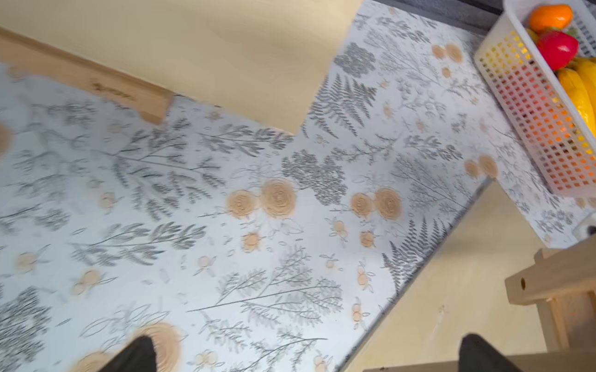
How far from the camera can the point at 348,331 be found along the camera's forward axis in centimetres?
33.4

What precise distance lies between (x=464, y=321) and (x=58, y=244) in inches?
17.14

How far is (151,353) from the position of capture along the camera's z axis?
0.10m

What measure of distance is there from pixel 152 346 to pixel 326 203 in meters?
0.28

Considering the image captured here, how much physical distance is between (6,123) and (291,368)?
327 mm

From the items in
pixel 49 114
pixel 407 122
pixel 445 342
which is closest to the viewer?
pixel 49 114

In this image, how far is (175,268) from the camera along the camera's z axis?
0.29 meters

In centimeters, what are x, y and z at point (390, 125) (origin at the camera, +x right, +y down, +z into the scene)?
(13.2, -8.1, 43.9)

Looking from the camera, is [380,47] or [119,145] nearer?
[119,145]

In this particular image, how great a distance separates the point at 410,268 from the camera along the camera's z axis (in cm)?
38.5

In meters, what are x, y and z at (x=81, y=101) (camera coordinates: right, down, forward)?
(-0.207, -0.077, 0.300)

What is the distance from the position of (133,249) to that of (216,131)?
137 mm

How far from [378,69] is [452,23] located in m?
0.24

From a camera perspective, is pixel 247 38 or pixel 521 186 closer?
pixel 247 38

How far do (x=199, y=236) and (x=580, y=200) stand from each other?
658 millimetres

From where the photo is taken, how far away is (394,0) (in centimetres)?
55.7

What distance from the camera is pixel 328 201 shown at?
36.9cm

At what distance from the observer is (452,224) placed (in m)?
0.43

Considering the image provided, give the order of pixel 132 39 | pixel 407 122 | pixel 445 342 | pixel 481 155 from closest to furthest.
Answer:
pixel 132 39 → pixel 445 342 → pixel 407 122 → pixel 481 155

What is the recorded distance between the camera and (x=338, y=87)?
42.4 centimetres

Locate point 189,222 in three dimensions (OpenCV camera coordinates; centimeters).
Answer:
(-10.5, 3.2, 30.5)

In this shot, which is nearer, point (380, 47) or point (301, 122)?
point (301, 122)

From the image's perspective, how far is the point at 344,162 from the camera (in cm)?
39.3
